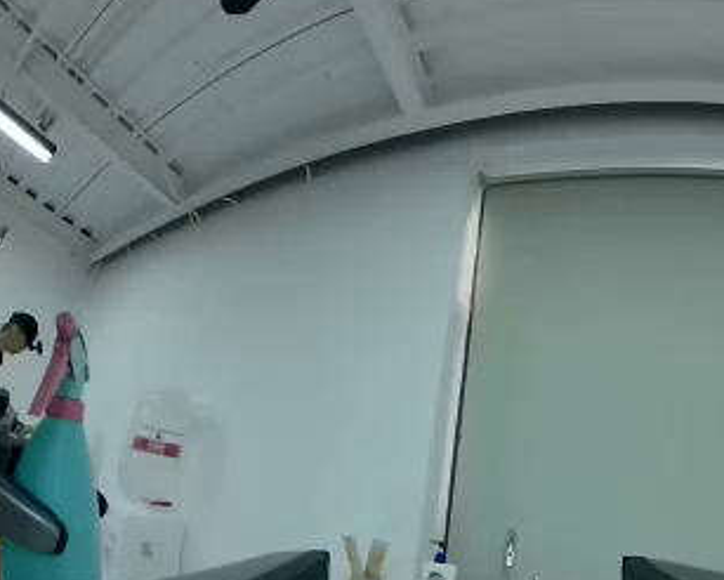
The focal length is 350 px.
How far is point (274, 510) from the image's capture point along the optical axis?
3.628 ft

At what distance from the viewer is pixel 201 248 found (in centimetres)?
240.7

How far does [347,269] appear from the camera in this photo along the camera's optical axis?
1524 mm

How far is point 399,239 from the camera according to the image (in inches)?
57.85

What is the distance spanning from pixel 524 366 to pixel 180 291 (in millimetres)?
2073

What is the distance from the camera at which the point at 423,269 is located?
4.324 feet

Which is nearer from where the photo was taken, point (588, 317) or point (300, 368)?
point (588, 317)

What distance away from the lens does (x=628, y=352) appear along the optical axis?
2.997 feet

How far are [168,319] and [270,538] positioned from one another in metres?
1.557

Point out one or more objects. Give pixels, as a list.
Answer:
- spray bottle (62,456)

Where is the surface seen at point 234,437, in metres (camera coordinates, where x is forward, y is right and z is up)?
(1.382, -0.538, -0.559)

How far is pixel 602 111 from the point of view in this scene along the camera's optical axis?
1340 millimetres

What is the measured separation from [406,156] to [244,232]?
101.8 cm

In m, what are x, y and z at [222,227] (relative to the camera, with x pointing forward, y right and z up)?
(2.383, -0.881, 0.410)

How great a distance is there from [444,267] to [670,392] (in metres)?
0.874

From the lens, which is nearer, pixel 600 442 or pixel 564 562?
pixel 564 562

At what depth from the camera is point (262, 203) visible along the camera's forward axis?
2246mm

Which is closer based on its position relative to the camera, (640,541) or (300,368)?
(640,541)
